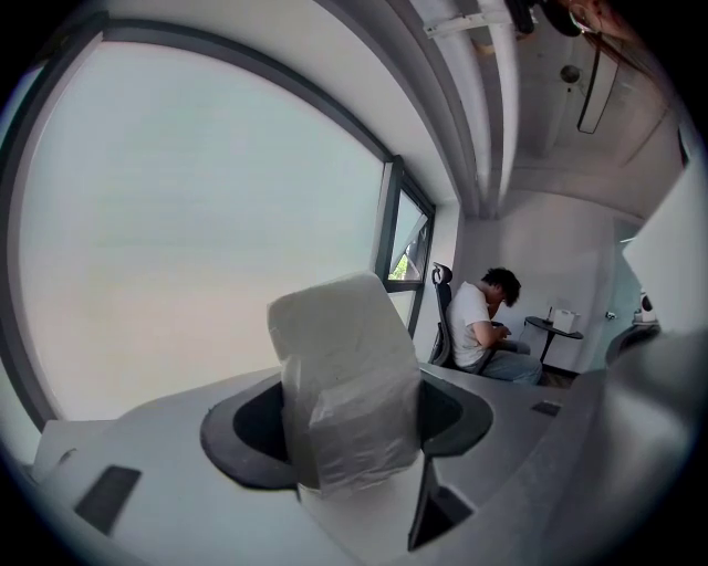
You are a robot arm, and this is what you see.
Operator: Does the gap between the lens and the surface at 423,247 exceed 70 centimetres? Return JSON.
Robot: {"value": true}
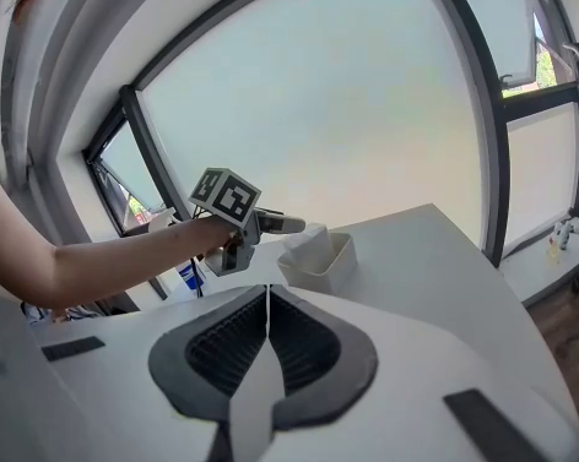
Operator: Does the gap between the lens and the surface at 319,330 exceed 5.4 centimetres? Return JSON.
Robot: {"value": true}
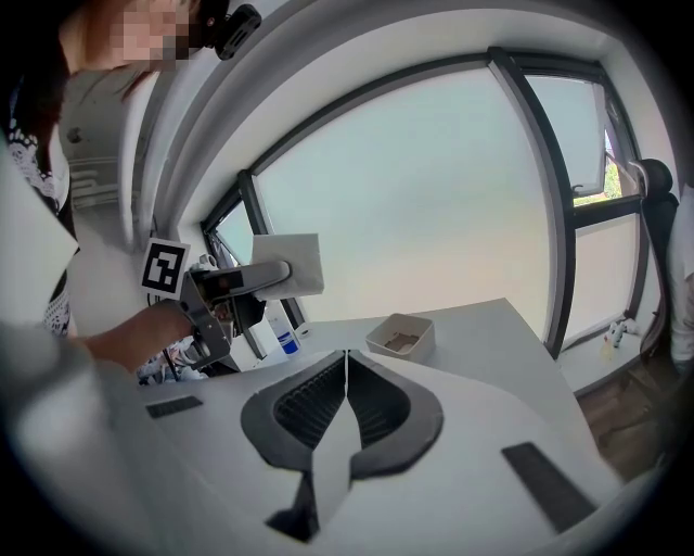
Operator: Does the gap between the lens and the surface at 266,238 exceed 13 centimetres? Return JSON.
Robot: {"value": true}
